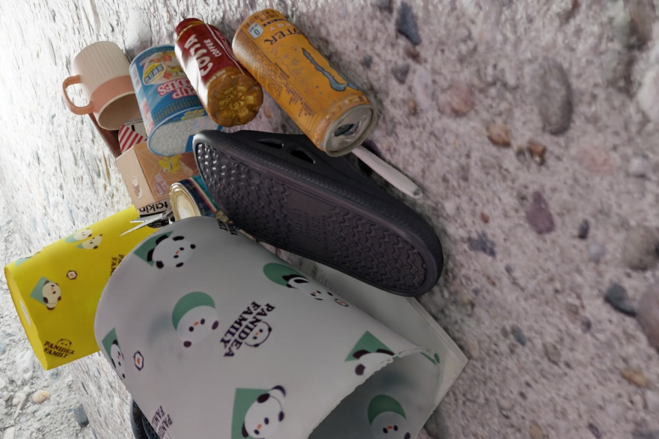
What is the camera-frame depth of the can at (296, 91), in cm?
60.2
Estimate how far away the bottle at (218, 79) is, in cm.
71.0
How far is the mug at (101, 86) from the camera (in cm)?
99.6
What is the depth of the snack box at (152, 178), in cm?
91.0
